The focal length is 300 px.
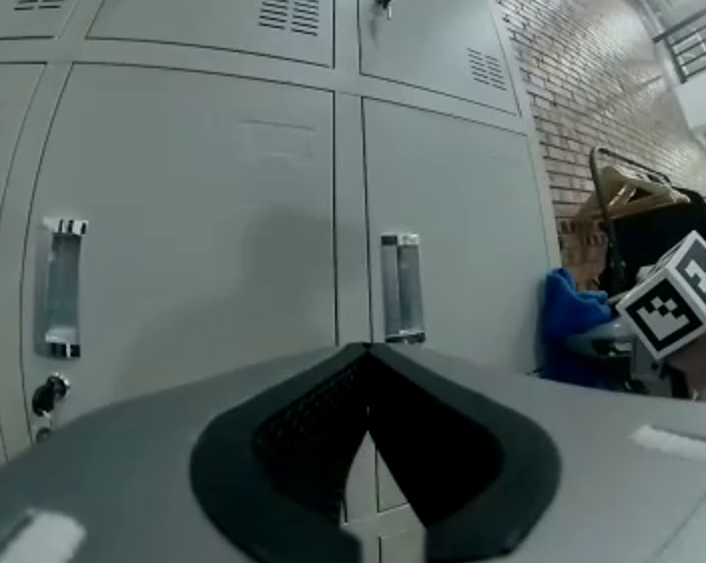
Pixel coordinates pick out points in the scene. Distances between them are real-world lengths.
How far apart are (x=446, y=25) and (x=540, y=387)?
18.74 inches

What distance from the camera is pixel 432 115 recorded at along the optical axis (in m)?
0.308

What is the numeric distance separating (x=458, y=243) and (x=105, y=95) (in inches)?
14.93

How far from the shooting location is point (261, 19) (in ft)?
0.780

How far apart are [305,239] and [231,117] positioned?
0.132 m

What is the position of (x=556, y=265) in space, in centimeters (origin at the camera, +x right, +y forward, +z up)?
(27.5, 36.7, 1.0)

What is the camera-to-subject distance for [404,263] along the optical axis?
0.291 meters

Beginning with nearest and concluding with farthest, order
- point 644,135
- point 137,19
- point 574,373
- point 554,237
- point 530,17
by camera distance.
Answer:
point 137,19 < point 574,373 < point 554,237 < point 530,17 < point 644,135

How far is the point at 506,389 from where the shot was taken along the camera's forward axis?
0.078 m

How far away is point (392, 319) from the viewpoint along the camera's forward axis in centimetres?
28.8

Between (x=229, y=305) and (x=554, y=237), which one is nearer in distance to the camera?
(x=229, y=305)

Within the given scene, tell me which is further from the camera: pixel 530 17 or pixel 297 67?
pixel 530 17

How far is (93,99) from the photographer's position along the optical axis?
190 millimetres

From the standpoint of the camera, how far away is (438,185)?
308 millimetres

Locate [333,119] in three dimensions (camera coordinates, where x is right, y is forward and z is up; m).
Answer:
(-0.020, 0.268, 0.159)

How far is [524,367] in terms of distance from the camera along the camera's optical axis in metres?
0.343

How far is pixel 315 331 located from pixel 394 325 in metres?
0.073
